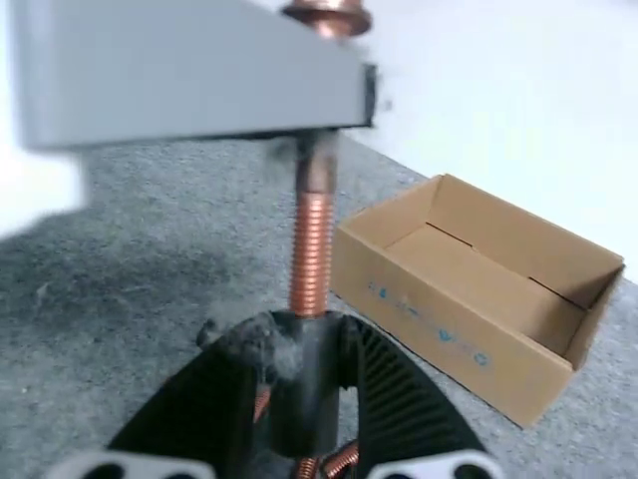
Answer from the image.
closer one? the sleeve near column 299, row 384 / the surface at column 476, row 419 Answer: The sleeve near column 299, row 384
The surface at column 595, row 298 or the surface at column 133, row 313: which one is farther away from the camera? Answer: The surface at column 595, row 298
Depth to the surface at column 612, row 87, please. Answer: 36.5 centimetres
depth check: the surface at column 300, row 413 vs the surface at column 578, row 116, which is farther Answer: The surface at column 578, row 116
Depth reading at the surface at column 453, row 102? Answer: 45.5 centimetres
